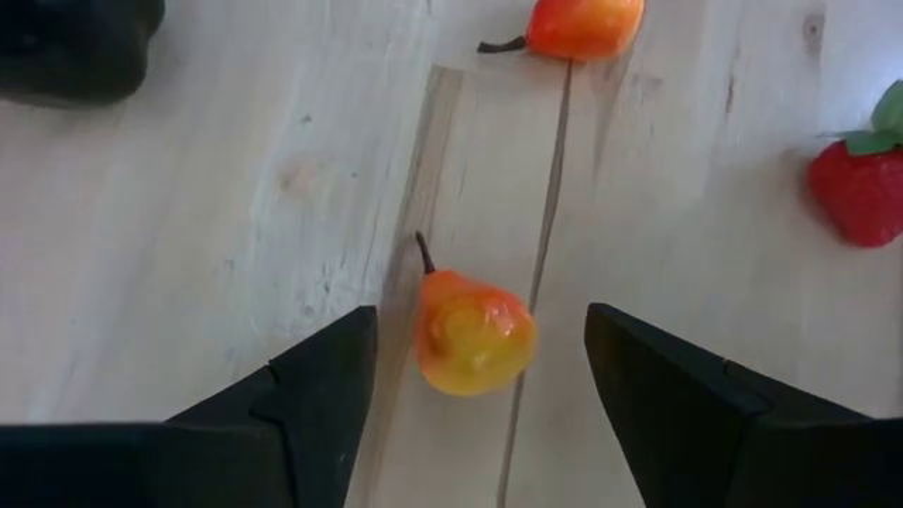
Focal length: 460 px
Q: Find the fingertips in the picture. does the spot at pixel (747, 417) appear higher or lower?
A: lower
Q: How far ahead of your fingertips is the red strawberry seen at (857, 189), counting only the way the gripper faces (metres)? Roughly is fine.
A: 0.04 metres
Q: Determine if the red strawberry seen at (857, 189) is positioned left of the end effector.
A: no
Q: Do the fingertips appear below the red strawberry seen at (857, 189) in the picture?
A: yes
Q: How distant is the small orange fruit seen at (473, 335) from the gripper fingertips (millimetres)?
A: 5 millimetres
